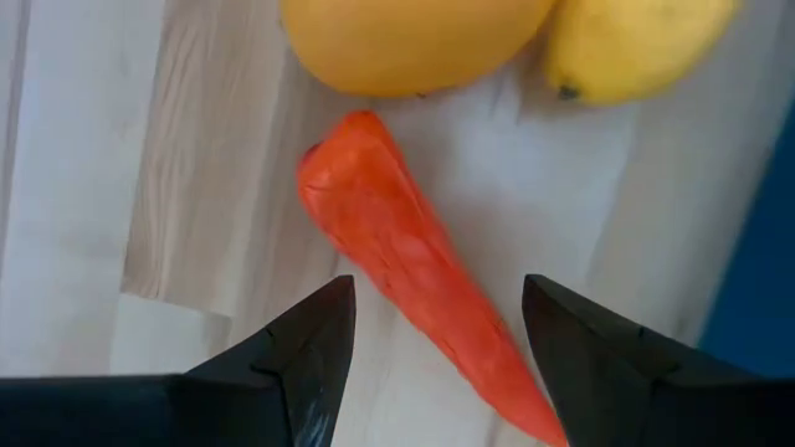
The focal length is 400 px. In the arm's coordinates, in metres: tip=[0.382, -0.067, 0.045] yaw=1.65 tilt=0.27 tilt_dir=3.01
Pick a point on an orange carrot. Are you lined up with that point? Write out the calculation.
Orange carrot: pixel (410, 279)
Where the gripper would land: (433, 279)
Gap right in the picture ~ -0.008 m
Gap up in the picture ~ 0.001 m
Picture right, in the arm's axes = (cos(yaw), sin(yaw)) = (cos(1.65), sin(1.65)) = (-0.079, 0.997)
Picture up, in the arm's axes = (-sin(yaw), cos(yaw)) = (-0.997, -0.079)
Move = gap right * picture right + gap up * picture up = -0.008 * (-0.079, 0.997) + 0.001 * (-0.997, -0.079) = (0.000, -0.008) m
Target = tip + move = (0.382, -0.067) + (0.000, -0.008) = (0.382, -0.075) m
Length of the move = sqrt(0.000**2 + (-0.008)**2) = 0.008 m
Lined up (within 0.02 m)? 0.008 < 0.02, so yes
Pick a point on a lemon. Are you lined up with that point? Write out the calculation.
Lemon: pixel (634, 44)
Where the gripper would land: (433, 279)
Gap right in the picture ~ 0.051 m
Gap up in the picture ~ 0.068 m
Picture right, in the arm's axes = (cos(yaw), sin(yaw)) = (cos(1.65), sin(1.65)) = (-0.079, 0.997)
Picture up, in the arm's axes = (-sin(yaw), cos(yaw)) = (-0.997, -0.079)
Move = gap right * picture right + gap up * picture up = 0.051 * (-0.079, 0.997) + 0.068 * (-0.997, -0.079) = (-0.072, 0.045) m
Target = tip + move = (0.382, -0.067) + (-0.072, 0.045) = (0.310, -0.022) m
Length of the move = sqrt((-0.072)**2 + 0.045**2) = 0.085 m
Lined up (within 0.02 m)? 0.085 >= 0.02, so no
